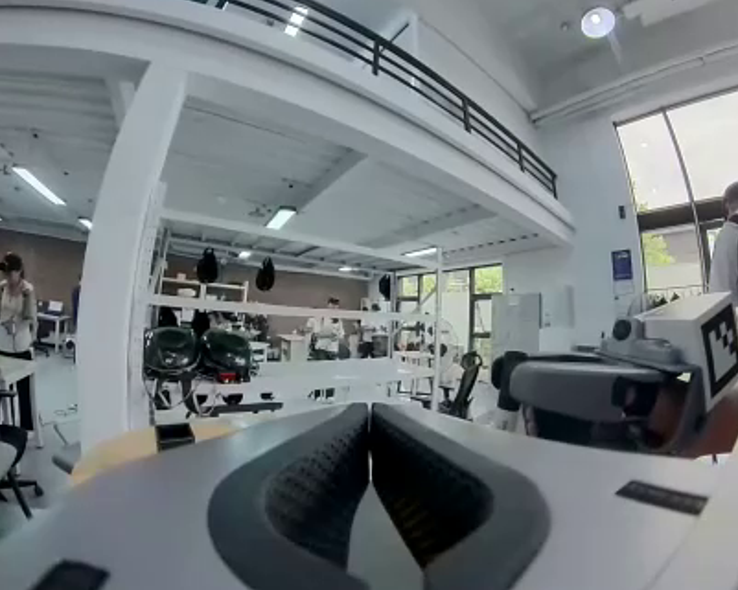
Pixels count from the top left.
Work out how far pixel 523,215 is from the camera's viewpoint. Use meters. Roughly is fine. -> Depth: 2.93 m.
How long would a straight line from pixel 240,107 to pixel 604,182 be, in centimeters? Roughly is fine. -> Around 499 cm, point to point.
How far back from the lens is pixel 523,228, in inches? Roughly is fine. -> Approximately 162 in.
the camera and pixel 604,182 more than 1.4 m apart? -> Yes
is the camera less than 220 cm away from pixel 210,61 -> Yes
